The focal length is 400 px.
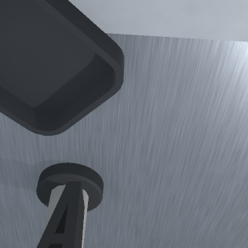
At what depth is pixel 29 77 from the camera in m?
0.427

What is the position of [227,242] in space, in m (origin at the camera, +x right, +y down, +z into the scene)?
(0.170, 0.196, 0.658)

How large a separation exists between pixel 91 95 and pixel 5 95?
0.308 ft

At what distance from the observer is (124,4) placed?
14.49 inches

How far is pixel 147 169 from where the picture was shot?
1.750 feet

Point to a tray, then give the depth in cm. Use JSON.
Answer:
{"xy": [33, 56], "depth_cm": 40.8}

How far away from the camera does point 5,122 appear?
48.2 centimetres

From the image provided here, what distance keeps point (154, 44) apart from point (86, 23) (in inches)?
2.83

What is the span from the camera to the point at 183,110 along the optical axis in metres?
0.459

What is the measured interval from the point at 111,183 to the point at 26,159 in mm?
120

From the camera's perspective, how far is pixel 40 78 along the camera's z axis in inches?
16.85

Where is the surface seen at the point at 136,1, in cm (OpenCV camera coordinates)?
(1.1, -11.3, 36.6)

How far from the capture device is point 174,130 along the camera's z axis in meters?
0.482

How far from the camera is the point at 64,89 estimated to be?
0.437 m
